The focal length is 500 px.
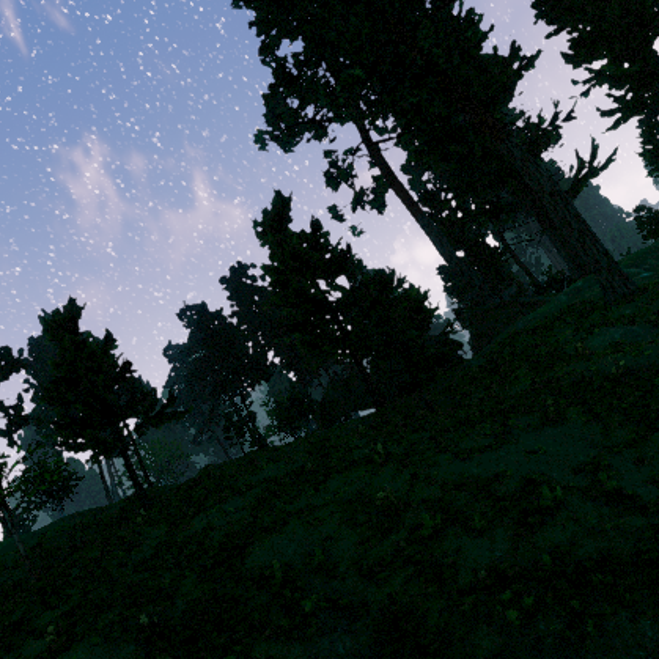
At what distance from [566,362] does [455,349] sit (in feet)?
33.2

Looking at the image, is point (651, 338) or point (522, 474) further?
point (651, 338)

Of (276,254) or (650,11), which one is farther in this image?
(650,11)

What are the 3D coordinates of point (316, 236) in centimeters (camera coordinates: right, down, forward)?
(-98, -600, 3398)

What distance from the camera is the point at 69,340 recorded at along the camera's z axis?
27.6 m

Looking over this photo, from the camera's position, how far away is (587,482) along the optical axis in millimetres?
13187

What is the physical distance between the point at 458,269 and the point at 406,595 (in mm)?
42984

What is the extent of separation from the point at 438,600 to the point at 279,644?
3.26 m

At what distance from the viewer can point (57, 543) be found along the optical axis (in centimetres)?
2890

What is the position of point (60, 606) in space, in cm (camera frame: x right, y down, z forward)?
(-843, 868, 1437)

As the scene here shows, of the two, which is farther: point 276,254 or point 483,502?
point 276,254

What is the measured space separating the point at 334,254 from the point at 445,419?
17.1 meters

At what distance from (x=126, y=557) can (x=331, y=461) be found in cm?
845

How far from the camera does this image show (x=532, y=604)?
27.8ft

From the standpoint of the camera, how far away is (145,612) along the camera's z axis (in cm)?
1244

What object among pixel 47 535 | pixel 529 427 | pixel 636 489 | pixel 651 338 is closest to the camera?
pixel 636 489

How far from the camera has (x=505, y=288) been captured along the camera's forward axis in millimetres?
66309

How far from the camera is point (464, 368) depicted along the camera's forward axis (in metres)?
33.9

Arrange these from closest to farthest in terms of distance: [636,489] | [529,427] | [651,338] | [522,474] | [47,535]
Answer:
[636,489] < [522,474] < [529,427] < [651,338] < [47,535]

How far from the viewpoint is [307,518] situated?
15120 mm

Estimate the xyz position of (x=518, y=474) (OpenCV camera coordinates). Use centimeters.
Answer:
(516, 405, 1417)

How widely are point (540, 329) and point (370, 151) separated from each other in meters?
30.8

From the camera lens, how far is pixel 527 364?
89.0ft
